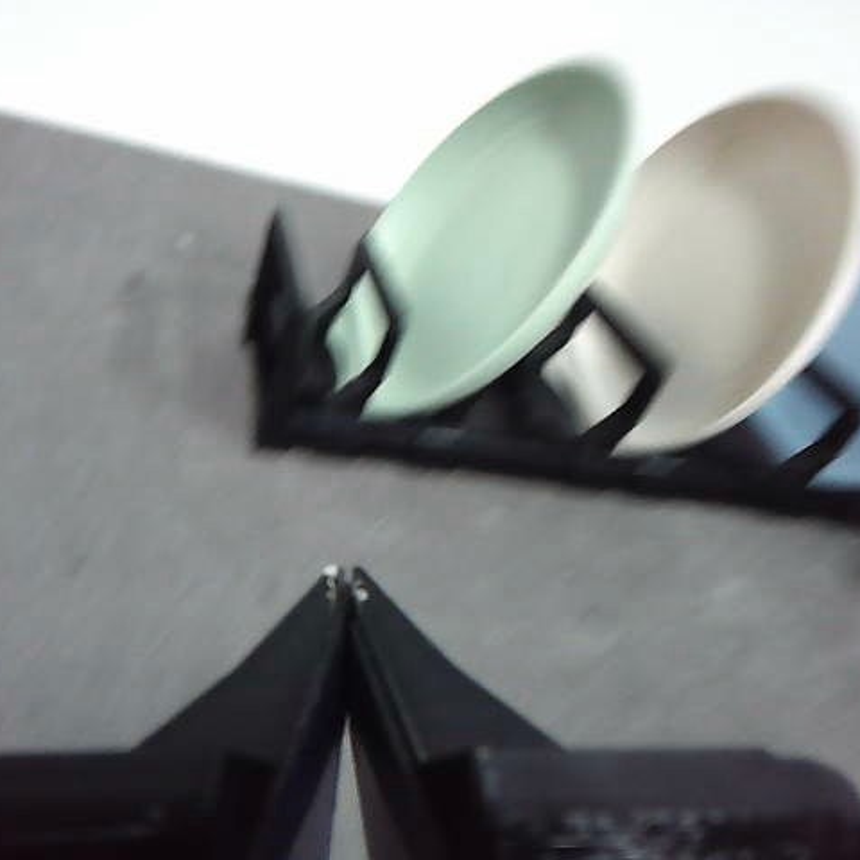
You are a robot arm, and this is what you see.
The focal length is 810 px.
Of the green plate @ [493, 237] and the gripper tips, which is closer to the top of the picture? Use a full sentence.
The green plate @ [493, 237] is nearer the top of the picture than the gripper tips.

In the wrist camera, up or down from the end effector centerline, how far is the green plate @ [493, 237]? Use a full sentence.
The up/down move of the end effector in its own frame that lines it up with the green plate @ [493, 237] is 0.6 inches up.

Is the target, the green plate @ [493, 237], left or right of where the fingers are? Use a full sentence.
The lateral correction needed for the green plate @ [493, 237] is to the right.

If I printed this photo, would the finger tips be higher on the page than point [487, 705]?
Yes.

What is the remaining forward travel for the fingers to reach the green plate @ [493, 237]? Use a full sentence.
Moving straight along its axis, the tool tip reaches the level of the green plate @ [493, 237] after 13.6 inches.

